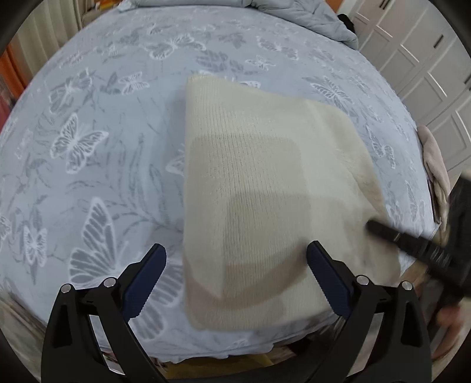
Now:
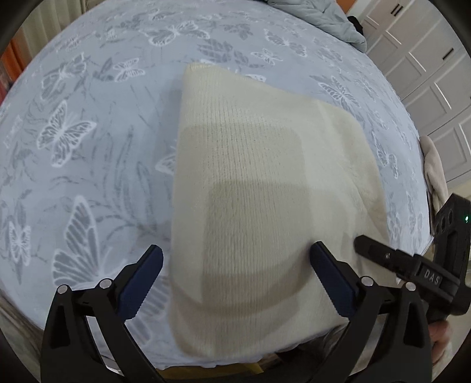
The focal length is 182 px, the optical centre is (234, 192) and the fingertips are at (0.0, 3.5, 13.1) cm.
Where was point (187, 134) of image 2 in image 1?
[195, 144]
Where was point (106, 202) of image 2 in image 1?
[122, 201]
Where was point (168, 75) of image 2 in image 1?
[171, 87]
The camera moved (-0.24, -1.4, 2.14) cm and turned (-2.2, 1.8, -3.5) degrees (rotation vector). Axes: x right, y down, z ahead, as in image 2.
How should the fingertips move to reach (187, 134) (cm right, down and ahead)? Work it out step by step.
In image 1: (195, 144)
Lens distortion: small
With the camera's turn undone = (195, 144) rotated by (2.2, -1.8, 3.5) degrees = (192, 134)
Parallax in x = 192 − 187 = 5 px, too small to triangulate
Depth ≈ 12.5 cm
Right of the camera ≈ -3.4 cm
Down from the camera ≈ -4.2 cm
From the fingertips = (right, down, depth) − fingertips = (-3.4, -4.2, 12.5) − (0.0, 3.5, 13.1) = (-3.4, -7.7, -0.6) cm
Between the fingers? no
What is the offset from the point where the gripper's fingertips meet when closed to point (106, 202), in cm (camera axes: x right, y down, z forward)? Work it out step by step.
In image 1: (122, 201)
Lens distortion: too large to triangulate
Depth ≈ 14.9 cm
Right of the camera ≈ -12.8 cm
Down from the camera ≈ 1.1 cm
From the fingertips = (right, down, depth) − fingertips = (-12.8, 1.1, 14.9) − (0.0, 3.5, 13.1) = (-12.8, -2.4, 1.8) cm
Between the fingers? no
